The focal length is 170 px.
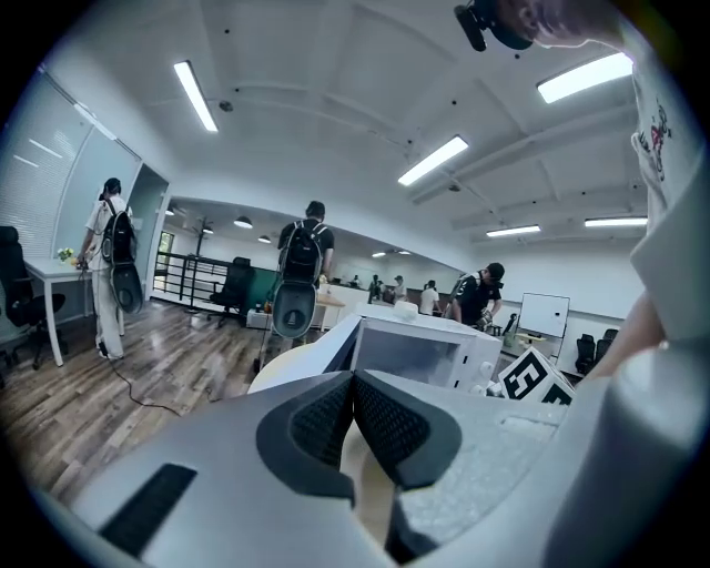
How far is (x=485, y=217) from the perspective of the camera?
137.18 inches

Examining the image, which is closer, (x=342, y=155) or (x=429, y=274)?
(x=342, y=155)

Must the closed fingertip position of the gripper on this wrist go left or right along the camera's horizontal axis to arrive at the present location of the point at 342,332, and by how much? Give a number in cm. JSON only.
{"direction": "left", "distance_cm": 3.1}

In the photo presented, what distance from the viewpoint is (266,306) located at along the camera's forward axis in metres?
2.688

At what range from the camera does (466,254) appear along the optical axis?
15.696 feet

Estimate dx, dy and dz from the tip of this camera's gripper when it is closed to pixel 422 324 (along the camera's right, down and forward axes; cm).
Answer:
(18.4, 5.4, 34.4)

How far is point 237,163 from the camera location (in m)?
2.533

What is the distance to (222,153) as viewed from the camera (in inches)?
93.49

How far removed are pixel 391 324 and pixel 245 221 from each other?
4914 mm

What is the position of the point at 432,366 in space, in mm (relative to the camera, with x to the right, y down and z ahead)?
(279, 289, 543)

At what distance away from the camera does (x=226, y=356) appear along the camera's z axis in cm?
159.8

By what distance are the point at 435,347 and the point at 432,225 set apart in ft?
14.805

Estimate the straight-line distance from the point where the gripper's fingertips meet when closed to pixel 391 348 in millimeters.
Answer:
589

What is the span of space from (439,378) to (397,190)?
4.322 metres

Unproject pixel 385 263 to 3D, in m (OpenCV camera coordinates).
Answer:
(1.024, -0.782, 5.518)

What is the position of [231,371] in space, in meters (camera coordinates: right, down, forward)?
(-1.263, 0.864, 1.388)

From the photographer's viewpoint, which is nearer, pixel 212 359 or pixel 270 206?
pixel 212 359

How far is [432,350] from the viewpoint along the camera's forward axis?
56.4cm

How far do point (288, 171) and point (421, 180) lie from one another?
2.828 meters

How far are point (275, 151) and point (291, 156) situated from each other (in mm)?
360

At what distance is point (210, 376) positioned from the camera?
1.197 meters

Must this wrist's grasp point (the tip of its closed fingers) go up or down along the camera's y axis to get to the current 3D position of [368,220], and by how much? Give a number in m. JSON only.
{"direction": "up", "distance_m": 1.544}

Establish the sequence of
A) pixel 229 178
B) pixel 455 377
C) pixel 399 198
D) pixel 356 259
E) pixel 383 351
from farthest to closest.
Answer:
pixel 356 259
pixel 399 198
pixel 229 178
pixel 383 351
pixel 455 377

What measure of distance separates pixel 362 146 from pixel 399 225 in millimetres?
1947

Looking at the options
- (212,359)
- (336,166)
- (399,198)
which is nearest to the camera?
(212,359)

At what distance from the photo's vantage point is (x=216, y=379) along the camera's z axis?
1.190 metres
